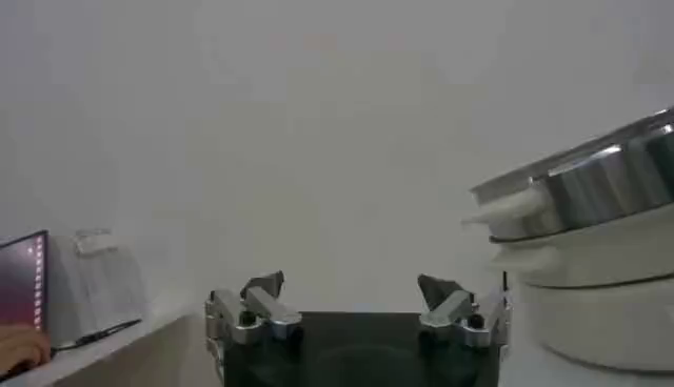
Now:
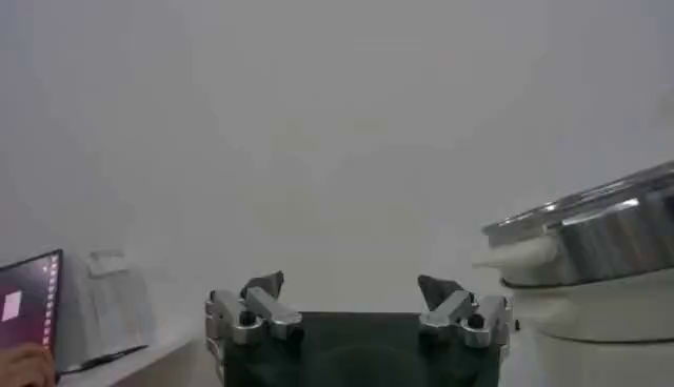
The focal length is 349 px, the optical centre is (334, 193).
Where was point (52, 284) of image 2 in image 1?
[39, 265]
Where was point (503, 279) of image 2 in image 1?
[492, 236]
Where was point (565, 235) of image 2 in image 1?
[550, 185]
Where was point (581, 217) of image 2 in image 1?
[566, 166]
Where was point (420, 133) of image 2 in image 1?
[407, 99]
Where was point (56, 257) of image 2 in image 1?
[40, 238]
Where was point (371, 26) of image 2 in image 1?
out of view
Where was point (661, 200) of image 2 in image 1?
[643, 144]
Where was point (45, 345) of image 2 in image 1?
[37, 325]
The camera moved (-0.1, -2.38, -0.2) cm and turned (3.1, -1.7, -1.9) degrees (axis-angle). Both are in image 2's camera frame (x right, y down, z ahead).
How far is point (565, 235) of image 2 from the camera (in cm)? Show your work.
Same point in image 1: (550, 185)
Lens distortion: small
With the camera's turn undone = (550, 185) rotated by (-3.1, 1.7, 1.9) degrees = (565, 211)
Disparity in y = 211 - 235 = -24 px
Pixels from centre = 211 - 193 = 18 px
Depth = (focal length * move down - pixels from centre * move ahead) / disparity = (349 * (-2.38) - 18 * (-0.2)) / (-24) = (-830.62 - (-3.6)) / (-24) = -827.02 / (-24) = 34.5 cm
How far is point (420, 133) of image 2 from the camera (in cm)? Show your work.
Same point in image 1: (407, 99)
Lens distortion: small
With the camera's turn undone = (407, 99) rotated by (-3.1, 1.7, 1.9) degrees = (420, 121)
Disparity in y = 121 - 133 = -12 px
Pixels from centre = 121 - 193 = -72 px
Depth = (focal length * move down - pixels from centre * move ahead) / disparity = (349 * (-2.38) - (-72) * (-0.2)) / (-12) = (-830.62 - 14.4) / (-12) = -845.02 / (-12) = 70.4 cm
